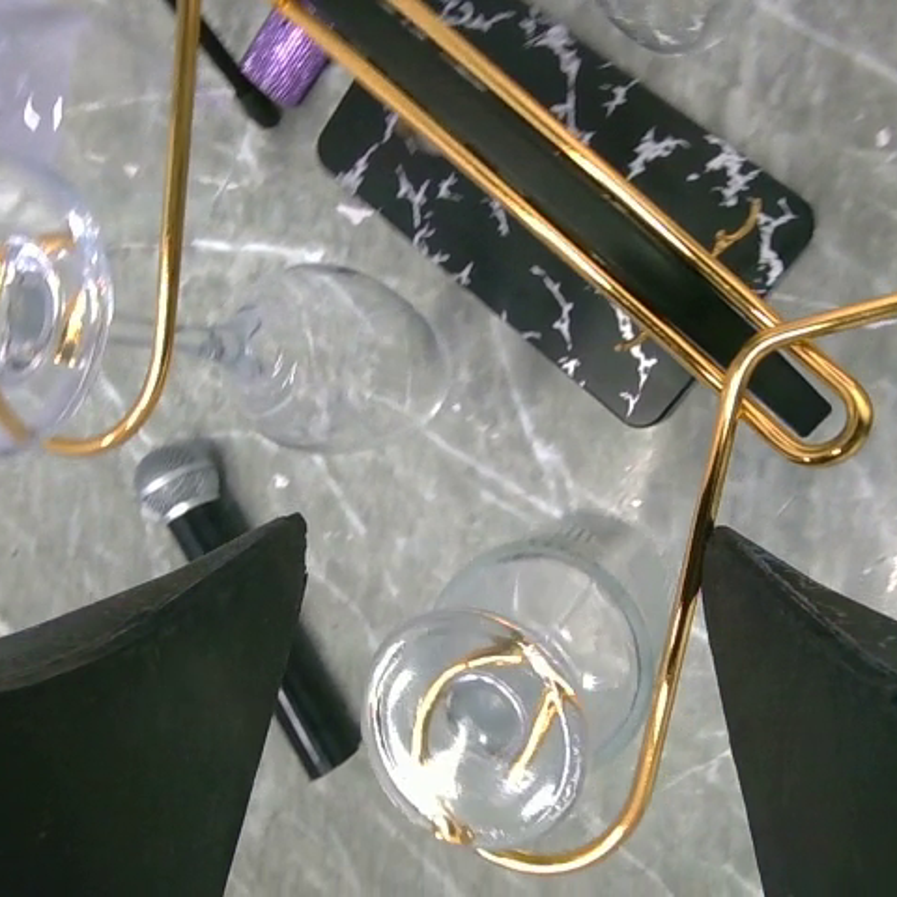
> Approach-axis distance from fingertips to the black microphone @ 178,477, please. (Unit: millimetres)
about 192 millimetres
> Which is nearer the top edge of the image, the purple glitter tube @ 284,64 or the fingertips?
the purple glitter tube @ 284,64
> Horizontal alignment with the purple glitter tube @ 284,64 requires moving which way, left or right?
left
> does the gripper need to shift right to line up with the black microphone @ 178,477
no
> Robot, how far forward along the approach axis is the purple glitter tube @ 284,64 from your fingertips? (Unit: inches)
about 14.4 inches
